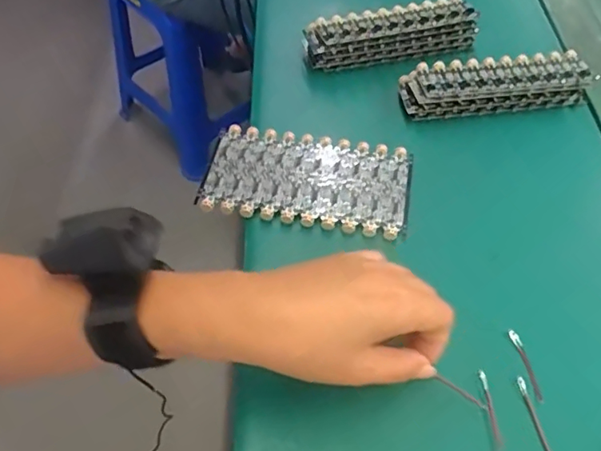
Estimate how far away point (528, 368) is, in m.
0.341
